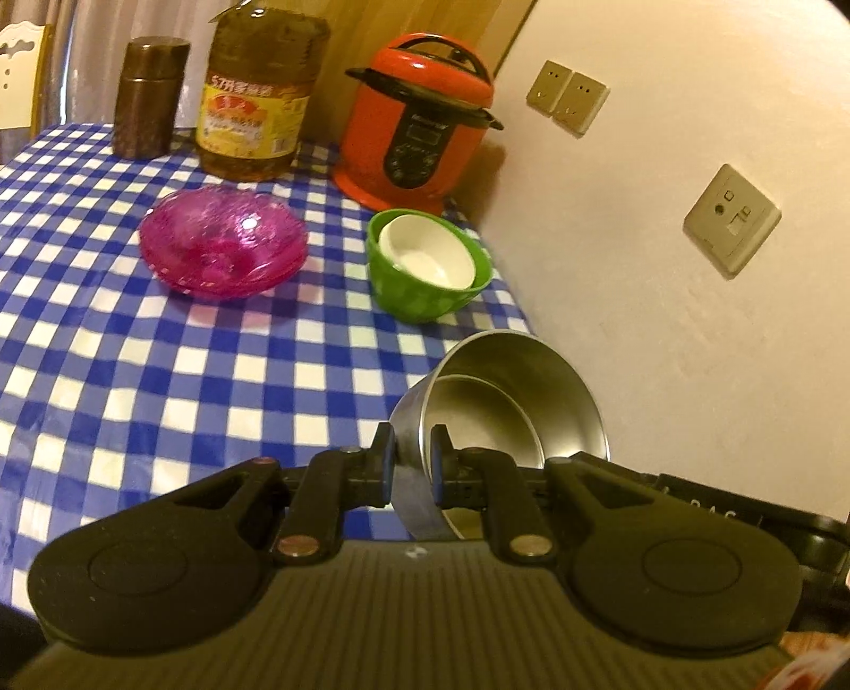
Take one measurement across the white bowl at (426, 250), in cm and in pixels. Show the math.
Real size ~ 11.9 cm
Edge pixels: (384, 226), (474, 276)
Apparent size = sqrt((474 - 384)**2 + (276 - 226)**2) = 103 px
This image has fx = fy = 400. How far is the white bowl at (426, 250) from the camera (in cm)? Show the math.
Distance from the camera = focal length * real size / apparent size = 400 * 11.9 / 103 = 46.2 cm
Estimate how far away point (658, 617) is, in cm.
3.7
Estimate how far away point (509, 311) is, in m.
0.54
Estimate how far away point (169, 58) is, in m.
0.39
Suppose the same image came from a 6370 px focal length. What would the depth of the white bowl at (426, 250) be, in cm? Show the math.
Distance from the camera = focal length * real size / apparent size = 6370 * 11.9 / 103 = 736.0 cm
